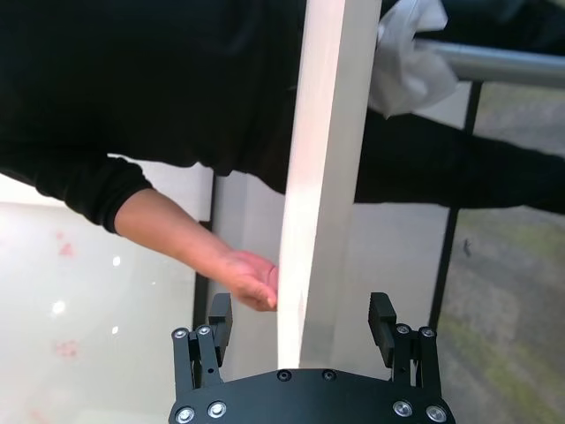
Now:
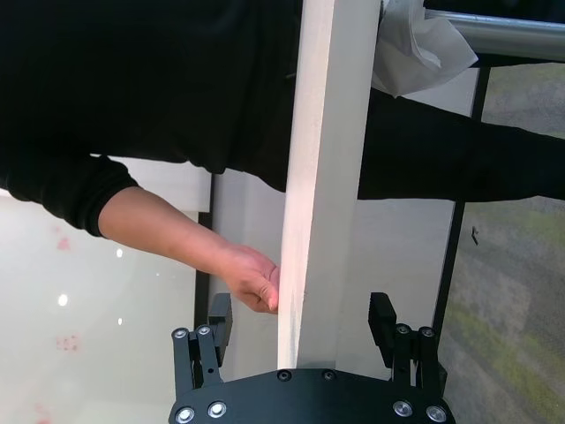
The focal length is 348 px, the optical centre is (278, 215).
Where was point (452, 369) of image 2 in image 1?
[445, 379]
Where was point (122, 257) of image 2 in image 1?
[119, 265]
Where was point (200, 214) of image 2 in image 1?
[200, 221]
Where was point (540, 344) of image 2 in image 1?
[529, 354]
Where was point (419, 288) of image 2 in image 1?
[413, 298]
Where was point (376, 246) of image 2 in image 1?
[371, 256]
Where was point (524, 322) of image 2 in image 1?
[514, 332]
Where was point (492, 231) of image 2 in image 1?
[483, 244]
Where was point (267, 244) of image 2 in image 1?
[265, 253]
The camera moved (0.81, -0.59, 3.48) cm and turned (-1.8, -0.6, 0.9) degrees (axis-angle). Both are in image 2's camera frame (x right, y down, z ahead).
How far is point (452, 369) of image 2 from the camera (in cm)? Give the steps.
In image 1: (445, 379)
Lens distortion: small
Without the rotation = (445, 379) rotated by (1.8, 0.6, -0.9) degrees = (450, 364)
Parallax in y = 364 - 369 = -5 px, too small to triangulate
Estimated depth ~ 137.8 cm
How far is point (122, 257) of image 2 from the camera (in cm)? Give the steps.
In image 1: (119, 265)
Lens distortion: small
Without the rotation = (119, 265) rotated by (1.8, 0.6, -0.9) degrees = (125, 256)
Parallax in x = 125 - 122 = 3 px, too small to triangulate
Estimated depth ~ 135.0 cm
